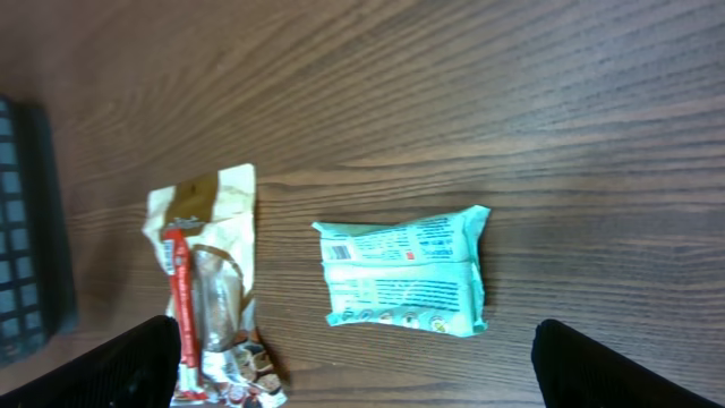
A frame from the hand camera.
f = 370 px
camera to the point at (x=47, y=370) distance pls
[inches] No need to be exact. Approx. 23 in.
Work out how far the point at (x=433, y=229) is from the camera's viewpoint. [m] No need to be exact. Approx. 0.22 m.
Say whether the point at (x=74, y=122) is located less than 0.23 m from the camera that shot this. No.
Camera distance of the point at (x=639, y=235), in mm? Approx. 192 mm.
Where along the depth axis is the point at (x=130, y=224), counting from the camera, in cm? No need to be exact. Approx. 43 cm.
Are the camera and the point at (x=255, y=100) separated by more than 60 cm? No.
